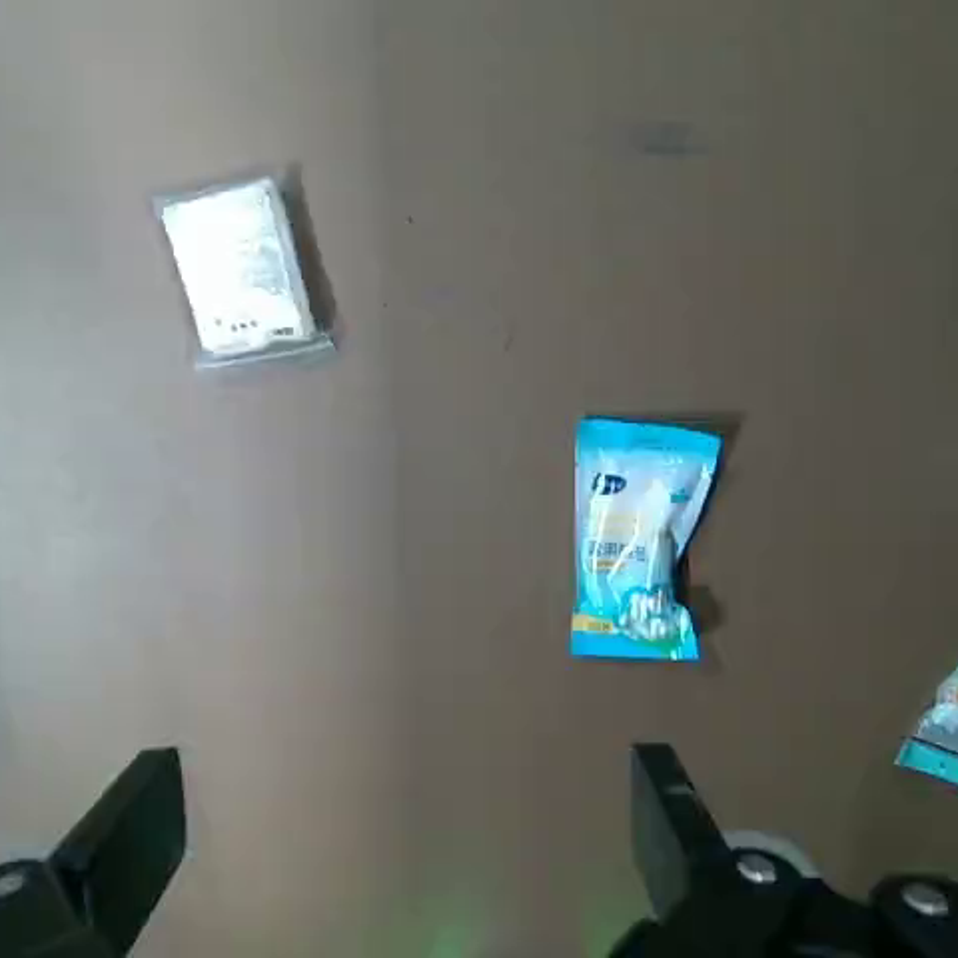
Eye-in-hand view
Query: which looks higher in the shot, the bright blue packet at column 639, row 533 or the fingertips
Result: The bright blue packet at column 639, row 533
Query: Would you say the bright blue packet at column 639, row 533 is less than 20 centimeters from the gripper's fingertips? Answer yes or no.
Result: No
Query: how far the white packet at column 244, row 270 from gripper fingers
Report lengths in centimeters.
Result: 39.5
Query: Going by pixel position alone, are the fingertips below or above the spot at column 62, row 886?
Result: Above
